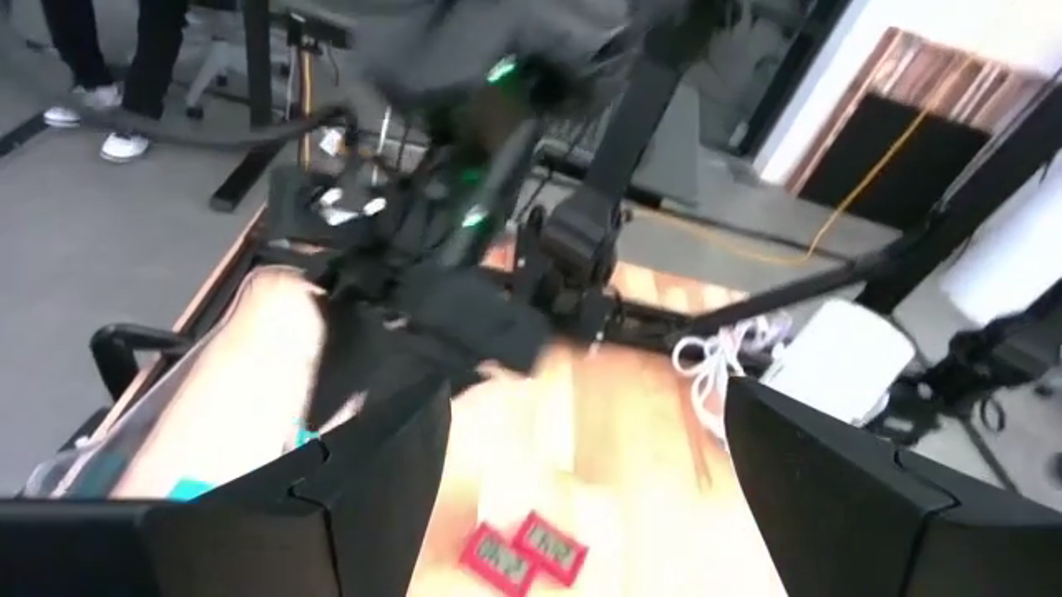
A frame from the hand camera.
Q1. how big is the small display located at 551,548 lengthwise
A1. 6.2 centimetres

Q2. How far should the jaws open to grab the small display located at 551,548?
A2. 3.5 centimetres

